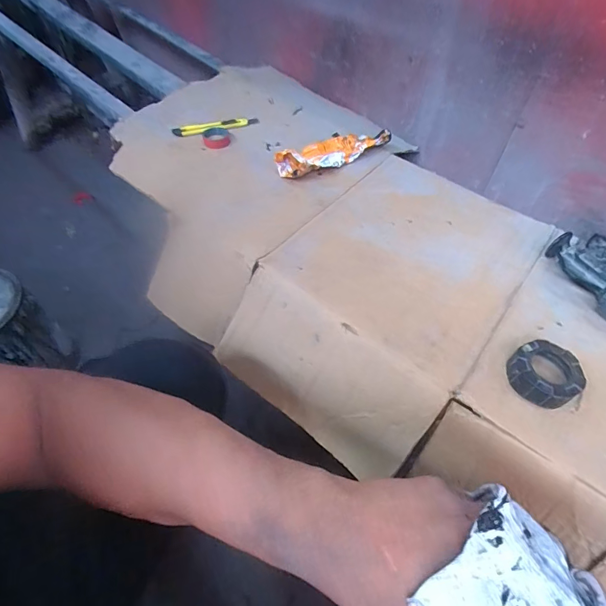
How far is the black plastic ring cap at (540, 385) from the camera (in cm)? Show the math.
Edge pixels: (506, 374), (584, 374)
Physical size ≈ 8.1 cm
Size in pixels = 584 - 506 = 78 px
Focal length ≈ 390 px
Depth = focal length · physical size / size in pixels = 390 · 8.1 / 78 = 40.5 cm
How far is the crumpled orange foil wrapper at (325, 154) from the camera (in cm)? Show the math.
Edge pixels: (276, 169), (391, 133)
Physical size ≈ 19.2 cm
Size in pixels = √((391 - 276)² + (169 - 133)²) = 121 px
Depth = focal length · physical size / size in pixels = 390 · 19.2 / 121 = 61.9 cm
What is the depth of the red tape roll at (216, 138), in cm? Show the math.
Edge pixels: (202, 138), (231, 138)
Physical size ≈ 4.8 cm
Size in pixels = 231 - 202 = 29 px
Depth = focal length · physical size / size in pixels = 390 · 4.8 / 29 = 64.6 cm
